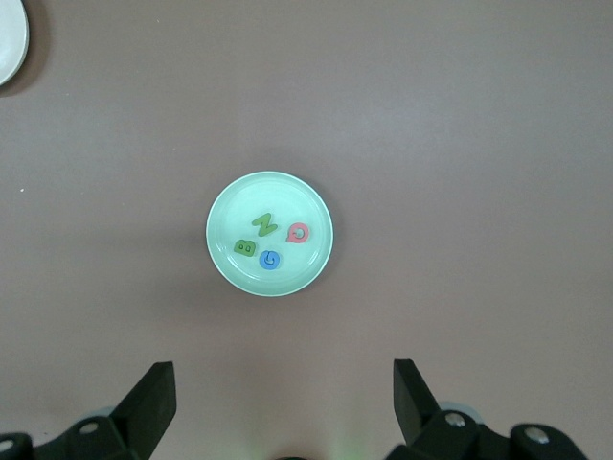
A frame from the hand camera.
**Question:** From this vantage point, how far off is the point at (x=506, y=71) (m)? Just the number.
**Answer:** 0.552

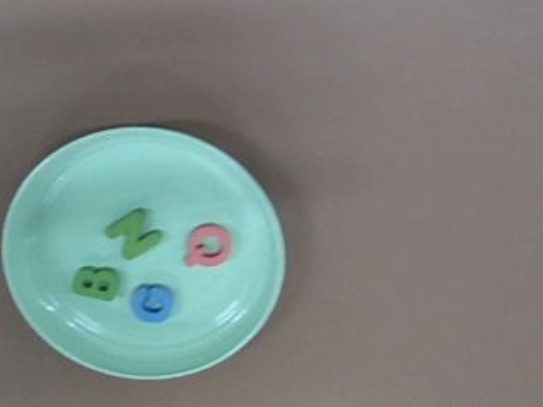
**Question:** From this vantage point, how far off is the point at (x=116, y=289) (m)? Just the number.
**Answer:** 0.502

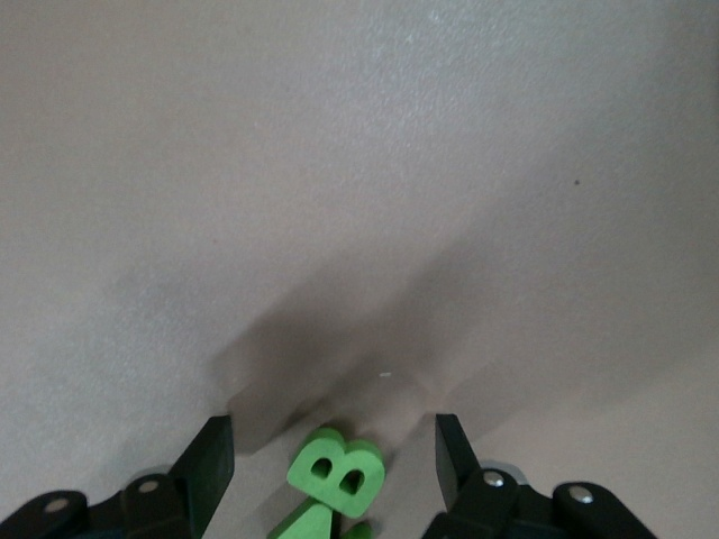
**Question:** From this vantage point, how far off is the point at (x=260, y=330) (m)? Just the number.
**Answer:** 0.151

